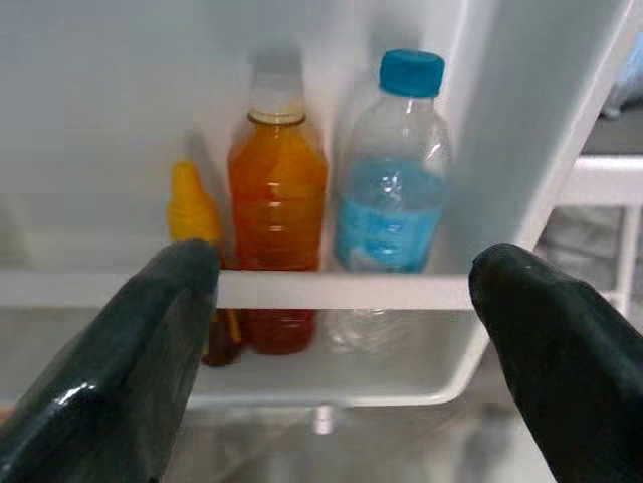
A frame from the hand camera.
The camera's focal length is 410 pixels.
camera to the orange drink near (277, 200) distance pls Approximately 25.3 centimetres
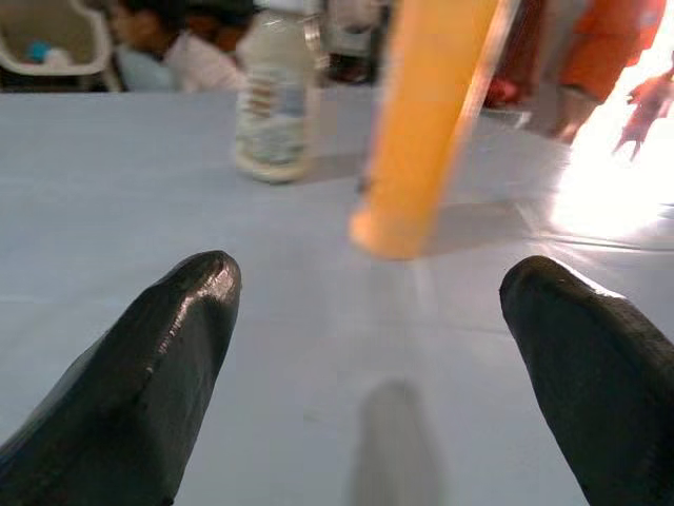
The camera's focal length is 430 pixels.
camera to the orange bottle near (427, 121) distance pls Approximately 22.2 centimetres
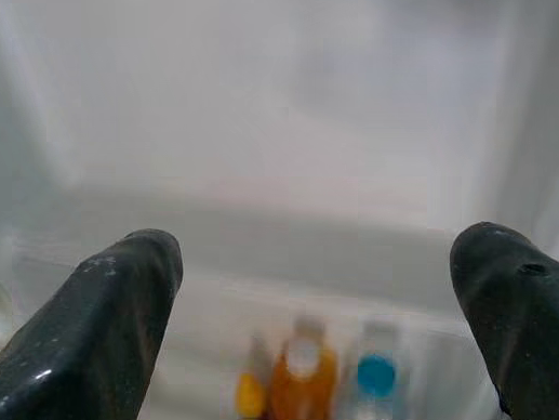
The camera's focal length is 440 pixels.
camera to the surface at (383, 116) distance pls Approximately 24.3 centimetres
